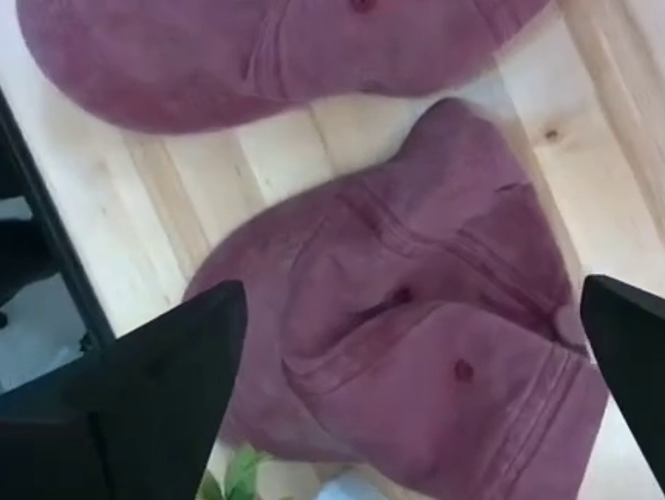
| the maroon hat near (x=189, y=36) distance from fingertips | 16 centimetres |
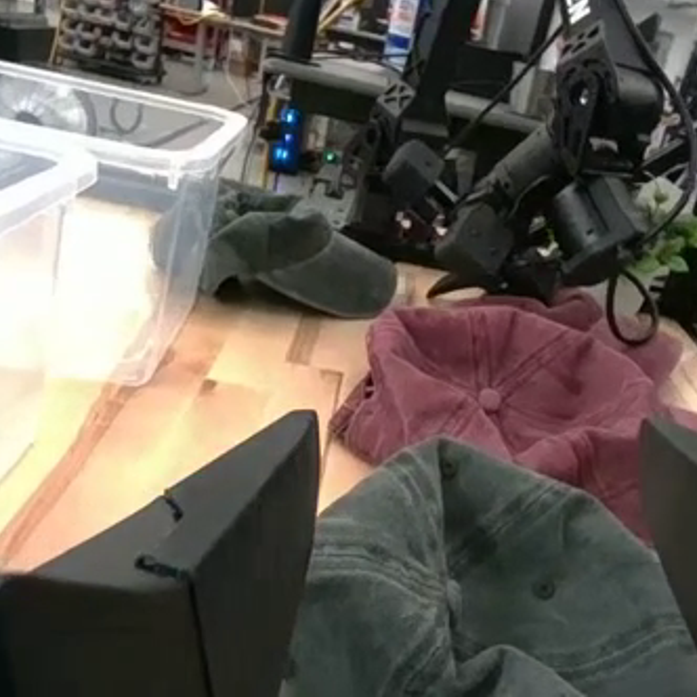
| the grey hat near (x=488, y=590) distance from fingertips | 20 centimetres |
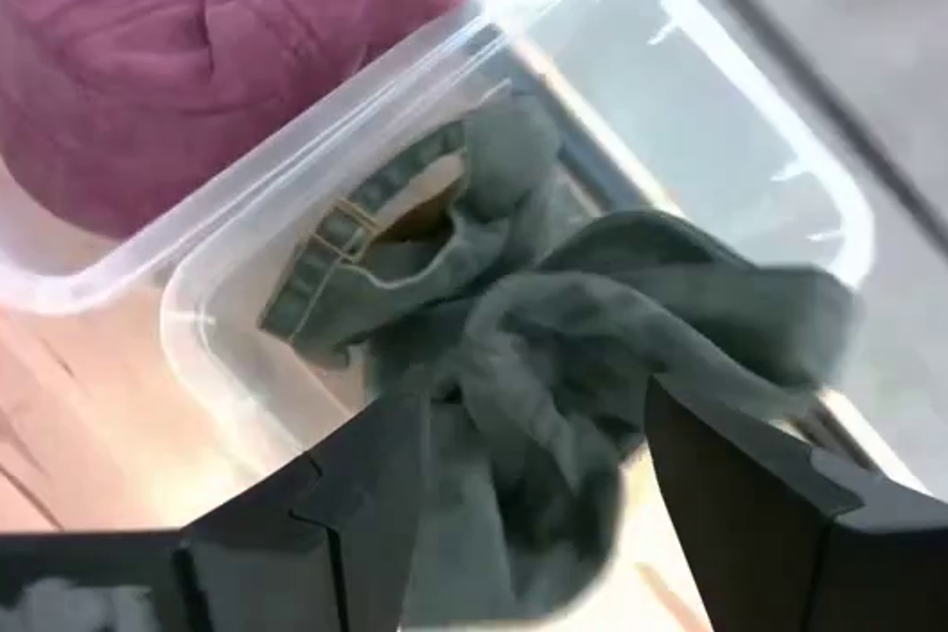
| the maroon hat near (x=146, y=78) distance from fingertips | 19 centimetres |
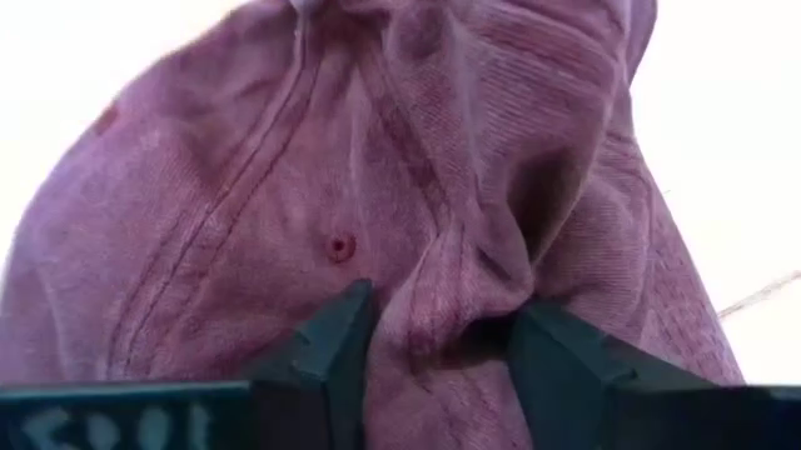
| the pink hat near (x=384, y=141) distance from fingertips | 4 centimetres |
